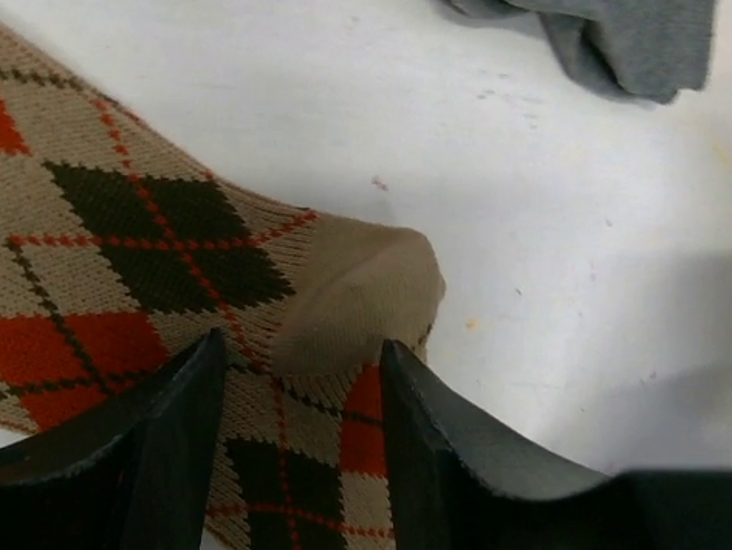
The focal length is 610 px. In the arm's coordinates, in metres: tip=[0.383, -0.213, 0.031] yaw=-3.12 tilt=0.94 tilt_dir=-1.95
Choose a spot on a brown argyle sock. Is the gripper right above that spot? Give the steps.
Brown argyle sock: at (34, 250)
Spot straight below the gripper: (288, 345)
Gap right in the picture ≈ -0.059 m
Gap up in the picture ≈ 0.024 m
Picture right, in the arm's axes = (cos(yaw), sin(yaw)) = (cos(-3.12), sin(-3.12)) = (-1.000, -0.022)
Picture up, in the arm's axes = (-sin(yaw), cos(yaw)) = (0.022, -1.000)
Move = gap right × picture right + gap up × picture up = -0.059 × (-1.000, -0.022) + 0.024 × (0.022, -1.000) = (0.060, -0.023) m
Goal = tip + move = (0.383, -0.213) + (0.060, -0.023) = (0.443, -0.236) m
Length of the move = √(0.060² + (-0.023)²) = 0.064 m
Lined up (within 0.02 m)? 0.064 ≥ 0.02, so no
